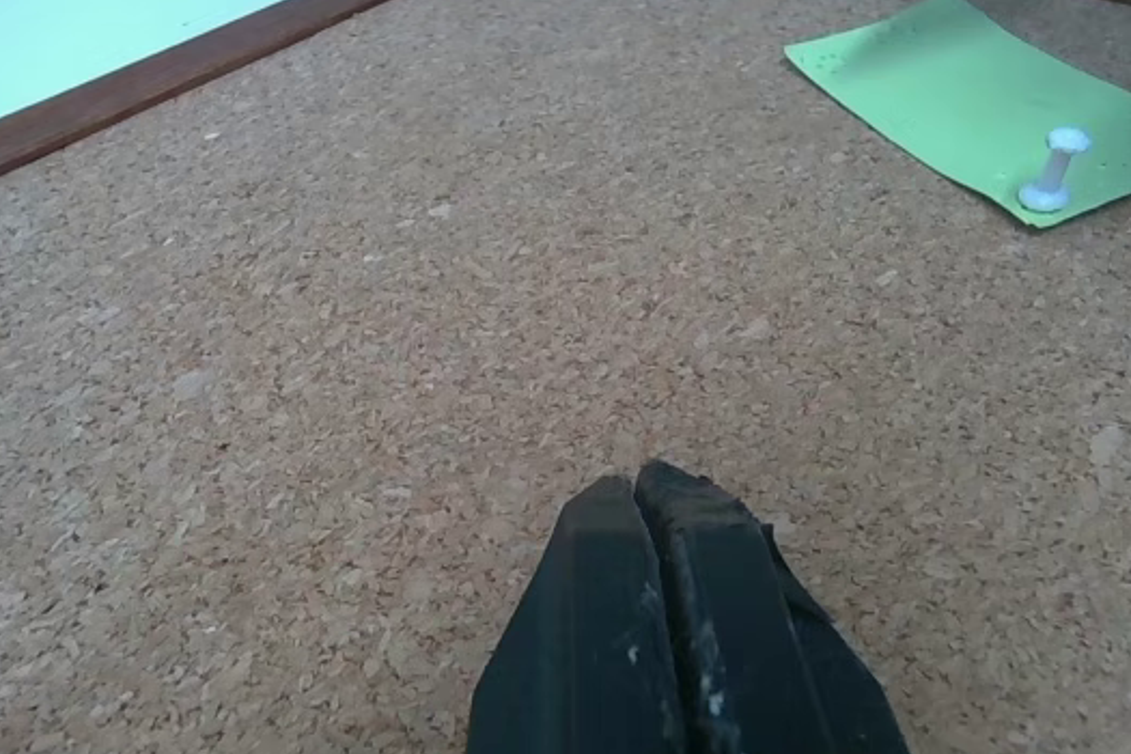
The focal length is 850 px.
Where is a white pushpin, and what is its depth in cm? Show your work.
Position in the image: (1048, 192)
Endpoints: (1036, 210), (1077, 129)
Span in pixels = √((1077 - 1036)² + (210 - 129)²) = 91 px
Real span ≈ 1.4 cm
Distance from the camera = focal length · real span / span in pixels = 850 · 1.4 / 91 = 13.1 cm
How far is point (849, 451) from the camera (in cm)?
11.5
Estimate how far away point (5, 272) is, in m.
0.15
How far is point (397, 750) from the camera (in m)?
0.09
